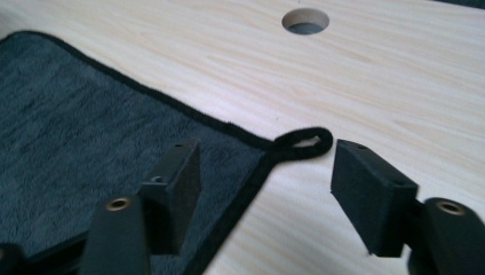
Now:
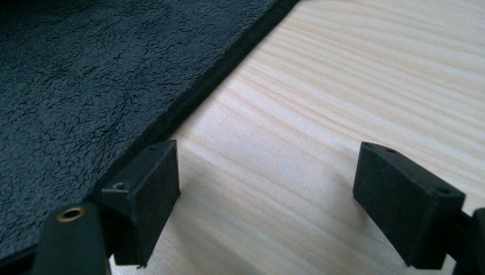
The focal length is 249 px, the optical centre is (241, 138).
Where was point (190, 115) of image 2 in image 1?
out of view
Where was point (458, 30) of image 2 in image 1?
hidden
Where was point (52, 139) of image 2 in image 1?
out of view
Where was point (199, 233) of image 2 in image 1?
out of view
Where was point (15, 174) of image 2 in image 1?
out of view
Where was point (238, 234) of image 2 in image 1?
out of view
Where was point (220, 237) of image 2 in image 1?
out of view
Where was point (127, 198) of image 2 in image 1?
on the gripper
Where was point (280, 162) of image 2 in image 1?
out of view
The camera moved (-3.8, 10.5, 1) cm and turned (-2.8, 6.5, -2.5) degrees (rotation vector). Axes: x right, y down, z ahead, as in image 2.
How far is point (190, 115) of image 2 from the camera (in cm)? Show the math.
In image 1: out of view, so can't triangulate
Depth ≈ 12.2 cm
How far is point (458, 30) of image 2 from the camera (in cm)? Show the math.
In image 1: hidden, so can't triangulate
Depth ≈ 15.5 cm
